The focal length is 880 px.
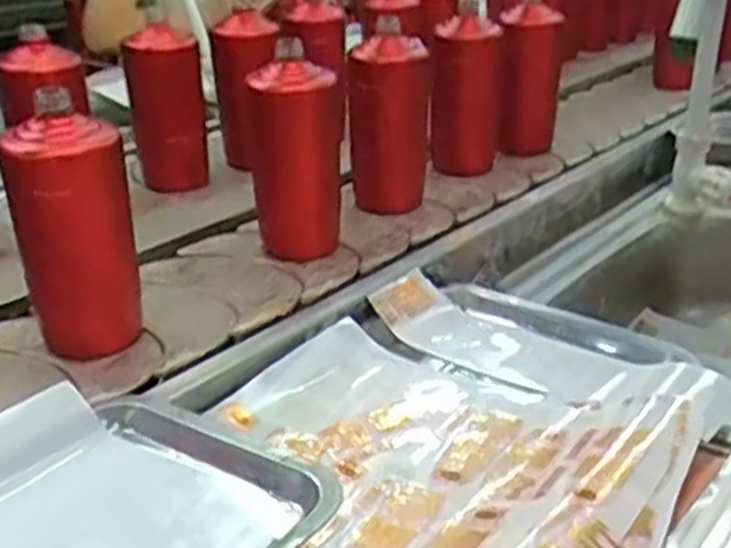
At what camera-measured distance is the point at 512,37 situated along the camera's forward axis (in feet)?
3.35

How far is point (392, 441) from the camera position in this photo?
1.927ft

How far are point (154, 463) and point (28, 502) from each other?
0.07 m

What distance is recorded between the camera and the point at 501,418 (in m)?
0.60

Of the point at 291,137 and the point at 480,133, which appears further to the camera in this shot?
the point at 480,133

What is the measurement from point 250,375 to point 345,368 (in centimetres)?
7.4

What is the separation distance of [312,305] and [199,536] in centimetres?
31.1

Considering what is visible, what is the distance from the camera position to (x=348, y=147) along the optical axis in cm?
91.2

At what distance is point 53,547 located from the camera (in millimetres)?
450

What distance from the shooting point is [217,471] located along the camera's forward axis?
493 millimetres

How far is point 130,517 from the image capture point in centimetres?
46.9

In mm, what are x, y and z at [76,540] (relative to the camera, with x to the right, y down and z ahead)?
(-148, 137, 456)

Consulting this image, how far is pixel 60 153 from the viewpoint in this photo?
617 mm

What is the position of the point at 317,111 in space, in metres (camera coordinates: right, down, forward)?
(-0.041, -0.141, 0.773)

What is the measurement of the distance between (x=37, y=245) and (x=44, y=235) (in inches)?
0.41

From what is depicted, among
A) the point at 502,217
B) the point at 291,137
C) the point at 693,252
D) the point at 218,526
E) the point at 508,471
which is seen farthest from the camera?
the point at 693,252

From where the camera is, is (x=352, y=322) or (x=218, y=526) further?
(x=352, y=322)

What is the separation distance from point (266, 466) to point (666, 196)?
25.98 inches

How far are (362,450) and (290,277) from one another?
9.70 inches

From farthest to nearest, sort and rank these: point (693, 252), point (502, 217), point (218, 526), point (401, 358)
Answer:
point (693, 252), point (502, 217), point (401, 358), point (218, 526)

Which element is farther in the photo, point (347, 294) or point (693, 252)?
point (693, 252)

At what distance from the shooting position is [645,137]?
3.594 ft

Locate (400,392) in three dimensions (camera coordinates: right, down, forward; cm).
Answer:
(2.6, 8.8, 65.1)
